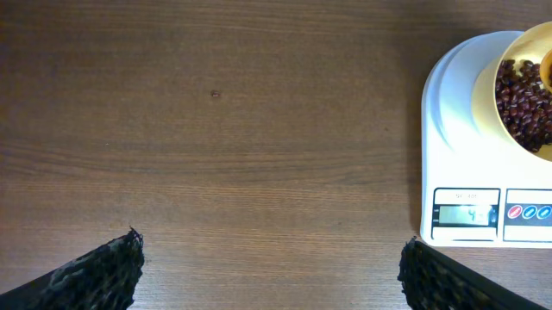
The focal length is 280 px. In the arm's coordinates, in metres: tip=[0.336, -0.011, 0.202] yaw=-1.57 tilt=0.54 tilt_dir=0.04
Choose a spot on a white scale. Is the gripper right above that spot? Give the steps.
White scale: at (487, 186)
Spot straight below the gripper: (279, 202)
Offset right in the image ≈ 0.213 m
Offset up in the image ≈ 0.021 m
Image right, in the arm's axes = (cos(yaw), sin(yaw)) = (cos(-1.57), sin(-1.57)) = (0.001, -1.000)
Image up, in the arm's axes = (-sin(yaw), cos(yaw)) = (1.000, 0.001)
Move = offset right · image right + offset up · image up = 0.213 · (0.001, -1.000) + 0.021 · (1.000, 0.001) = (0.021, -0.213) m
Goal = tip + move = (0.336, -0.011) + (0.021, -0.213) = (0.357, -0.224) m
Distance to move = √(0.021² + (-0.213)²) = 0.214 m
Lined up (within 0.02 m)? 0.214 ≥ 0.02, so no
